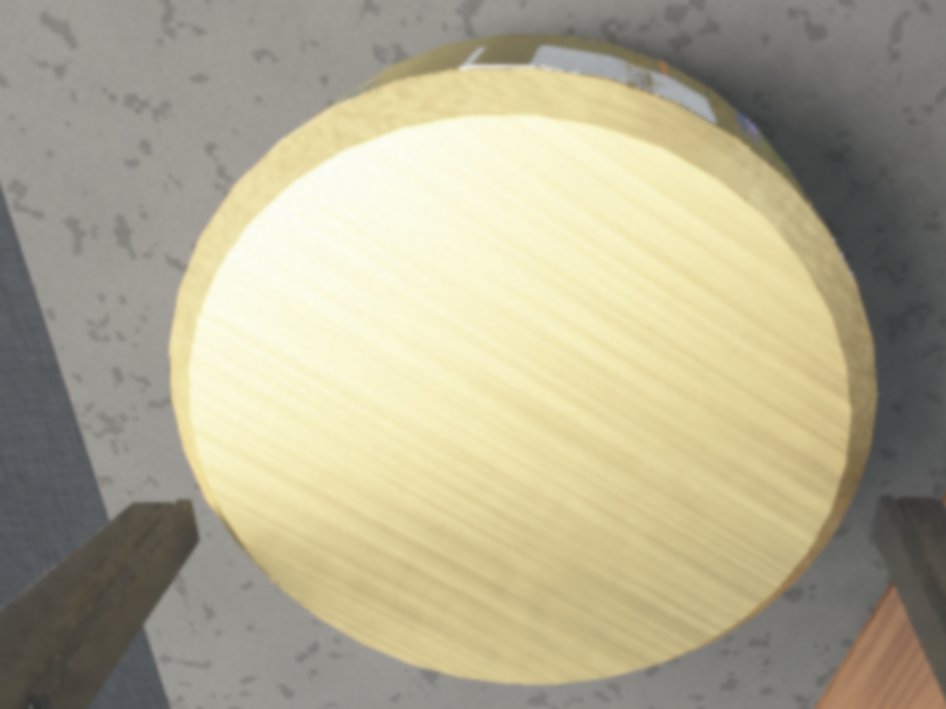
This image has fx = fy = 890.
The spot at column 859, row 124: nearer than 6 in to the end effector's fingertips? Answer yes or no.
Yes.
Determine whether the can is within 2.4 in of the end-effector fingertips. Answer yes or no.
Yes.
